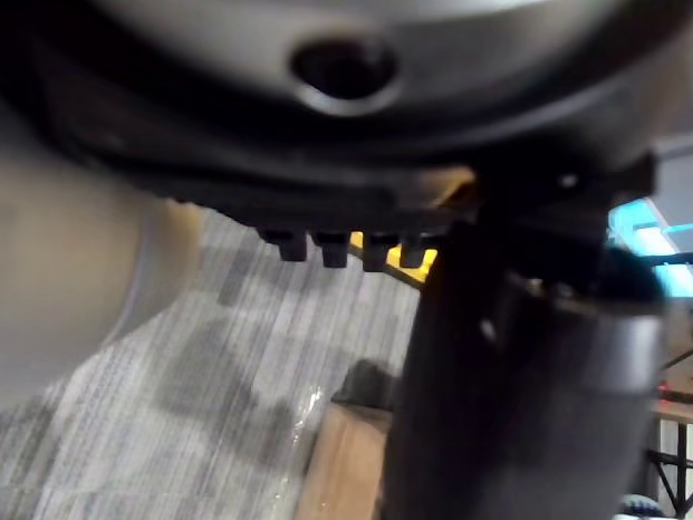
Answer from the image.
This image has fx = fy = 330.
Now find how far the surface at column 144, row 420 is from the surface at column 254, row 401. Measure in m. 0.191 meters
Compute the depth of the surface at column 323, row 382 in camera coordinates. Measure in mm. 764 millimeters
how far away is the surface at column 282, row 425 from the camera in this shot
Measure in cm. 71.4 centimeters
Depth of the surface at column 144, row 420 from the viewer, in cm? 58.2 centimeters
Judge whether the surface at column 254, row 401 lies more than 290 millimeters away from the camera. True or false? True
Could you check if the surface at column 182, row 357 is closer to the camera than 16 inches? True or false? False
